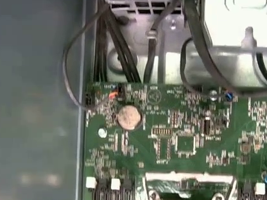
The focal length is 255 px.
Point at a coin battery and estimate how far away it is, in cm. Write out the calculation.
Position in the image: (128, 118)
Endpoints: (120, 109), (137, 125)
Span in pixels = √((137 - 120)² + (125 - 109)²) = 23 px
Actual span ≈ 2.0 cm
Depth = focal length · actual span / span in pixels = 255 · 2.0 / 23 = 22.2 cm
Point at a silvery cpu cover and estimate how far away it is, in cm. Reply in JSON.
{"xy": [181, 177], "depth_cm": 21.8}
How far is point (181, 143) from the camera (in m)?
0.22
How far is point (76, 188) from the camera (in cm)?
21.6
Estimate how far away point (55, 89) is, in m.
0.18
